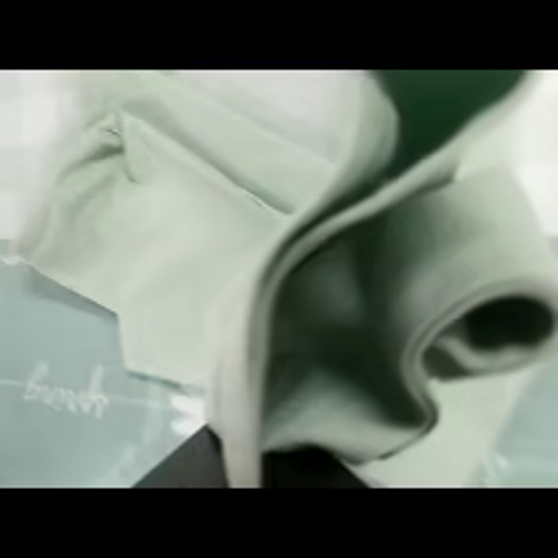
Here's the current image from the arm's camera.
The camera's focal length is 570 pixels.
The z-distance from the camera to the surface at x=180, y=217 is 18.0 inches.
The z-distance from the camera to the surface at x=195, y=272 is 18.0 inches.
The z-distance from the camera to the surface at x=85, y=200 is 18.9 inches.
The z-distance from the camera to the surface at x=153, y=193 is 18.3 inches.
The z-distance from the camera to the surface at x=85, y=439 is 20.3 inches.
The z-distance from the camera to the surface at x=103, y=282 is 19.4 inches.
